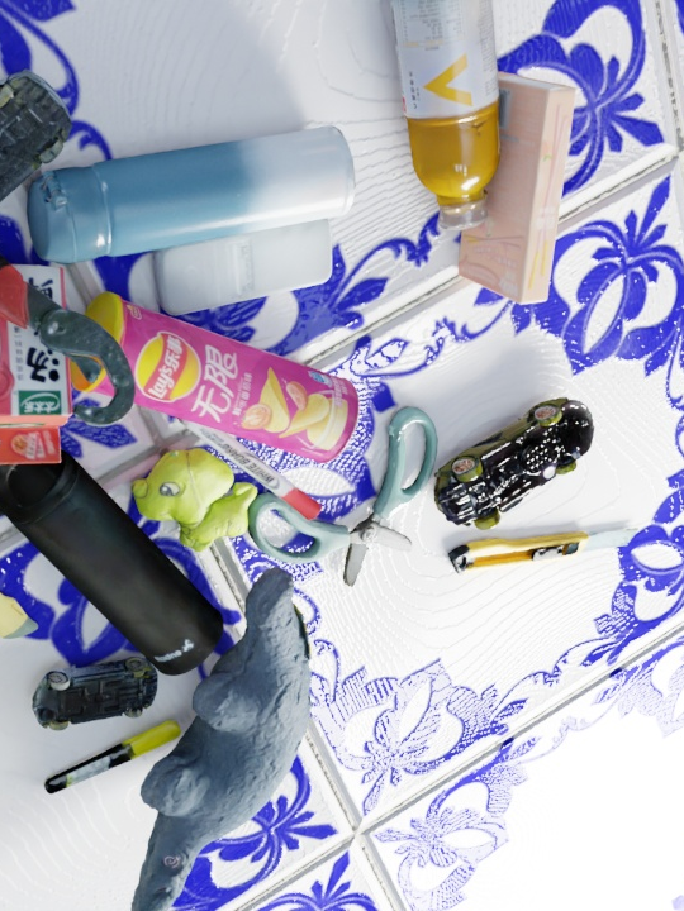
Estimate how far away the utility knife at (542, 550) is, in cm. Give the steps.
Edge pixels: (450, 561), (638, 531)
True span across the view ≈ 17.8 cm
Apparent span = sqrt((638 - 450)^2 + (561 - 531)^2) = 190 px
Focal length ≈ 1160 px
Depth = focal length * true span / apparent span = 1160 * 17.8 / 190 = 108.7 cm
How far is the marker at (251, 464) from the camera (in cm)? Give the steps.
Edge pixels: (187, 421), (319, 514)
True span across the view ≈ 12.6 cm
Apparent span = sqrt((319 - 187)^2 + (514 - 421)^2) = 161 px
Depth = focal length * true span / apparent span = 1160 * 12.6 / 161 = 90.8 cm
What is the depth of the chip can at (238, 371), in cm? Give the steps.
Edge pixels: (86, 314), (359, 417)
True span across the view ≈ 21.3 cm
Apparent span = sqrt((359 - 86)^2 + (417 - 314)^2) = 292 px
Depth = focal length * true span / apparent span = 1160 * 21.3 / 292 = 84.6 cm
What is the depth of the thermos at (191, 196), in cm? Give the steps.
Edge pixels: (28, 223), (354, 169)
True span across the view ≈ 22.3 cm
Apparent span = sqrt((354 - 28)^2 + (223 - 169)^2) = 330 px
Depth = focal length * true span / apparent span = 1160 * 22.3 / 330 = 78.4 cm
